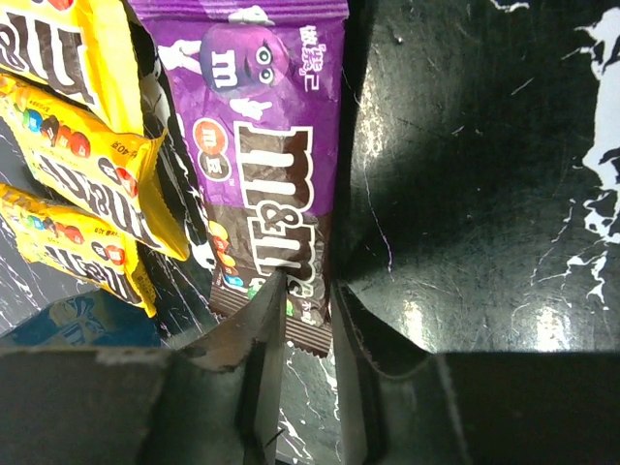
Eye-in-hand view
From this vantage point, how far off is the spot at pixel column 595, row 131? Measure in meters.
Somewhere near 0.088m.

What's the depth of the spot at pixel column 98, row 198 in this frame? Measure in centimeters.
Its depth is about 17.0cm.

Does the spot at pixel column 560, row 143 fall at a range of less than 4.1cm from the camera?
No

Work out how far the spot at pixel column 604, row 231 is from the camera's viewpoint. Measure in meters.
I'd estimate 0.098m.

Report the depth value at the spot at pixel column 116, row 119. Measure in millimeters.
Estimated at 138mm.

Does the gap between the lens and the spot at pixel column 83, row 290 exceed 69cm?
No

